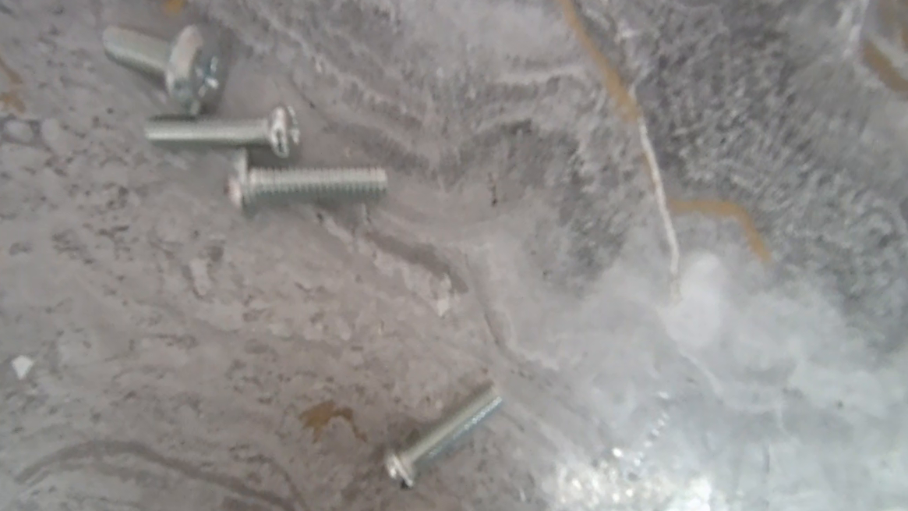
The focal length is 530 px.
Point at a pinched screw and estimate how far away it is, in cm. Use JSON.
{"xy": [181, 133], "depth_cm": 7.8}
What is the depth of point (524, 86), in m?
0.081
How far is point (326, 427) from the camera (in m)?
0.090
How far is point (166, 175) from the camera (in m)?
0.082
